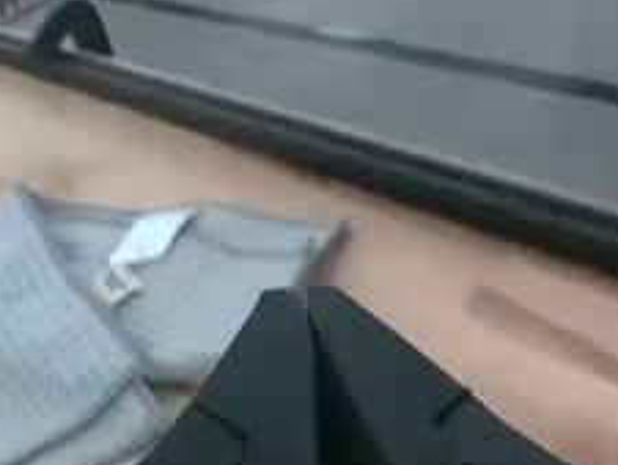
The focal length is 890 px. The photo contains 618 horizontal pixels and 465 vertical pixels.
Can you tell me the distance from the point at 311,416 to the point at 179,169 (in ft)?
1.481

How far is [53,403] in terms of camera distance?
0.374 m

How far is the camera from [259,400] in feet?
0.249

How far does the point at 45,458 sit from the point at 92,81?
335 millimetres

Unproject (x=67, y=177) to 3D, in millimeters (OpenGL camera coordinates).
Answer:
(-150, 34, -538)

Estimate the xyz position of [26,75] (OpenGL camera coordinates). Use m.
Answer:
(-0.224, 0.123, -0.676)

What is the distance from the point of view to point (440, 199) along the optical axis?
43.8 centimetres

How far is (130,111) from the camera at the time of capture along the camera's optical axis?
588 millimetres

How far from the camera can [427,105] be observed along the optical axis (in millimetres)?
2221

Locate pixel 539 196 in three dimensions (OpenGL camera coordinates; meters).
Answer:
(0.101, 0.017, -0.413)

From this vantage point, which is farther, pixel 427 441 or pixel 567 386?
pixel 567 386

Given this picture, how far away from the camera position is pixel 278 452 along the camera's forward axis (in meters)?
0.068

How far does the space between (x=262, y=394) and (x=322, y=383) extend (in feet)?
0.038

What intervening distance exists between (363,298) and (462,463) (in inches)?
13.27

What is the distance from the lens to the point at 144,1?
3167mm

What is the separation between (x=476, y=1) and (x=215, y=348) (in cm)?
241.7

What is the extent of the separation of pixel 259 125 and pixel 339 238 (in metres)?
0.112

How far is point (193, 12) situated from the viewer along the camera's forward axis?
2.987 metres

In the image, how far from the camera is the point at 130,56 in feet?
9.333
